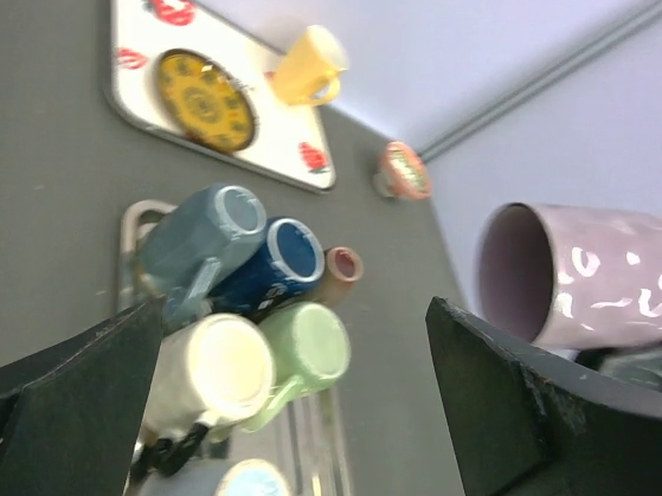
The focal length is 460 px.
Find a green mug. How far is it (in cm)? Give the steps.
Position in the image: (308, 339)
Endpoints: (260, 323), (303, 395)
Apparent span = √((303 − 260)² + (395 − 323)²) = 84 px
True span ≈ 7.6 cm
Distance from the camera = focal length × true span / apparent span = 460 × 7.6 / 84 = 41.6 cm
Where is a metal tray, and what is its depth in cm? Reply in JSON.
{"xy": [302, 440], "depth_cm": 47.7}
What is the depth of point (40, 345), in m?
0.347
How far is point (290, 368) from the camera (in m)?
0.402
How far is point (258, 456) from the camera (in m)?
0.436
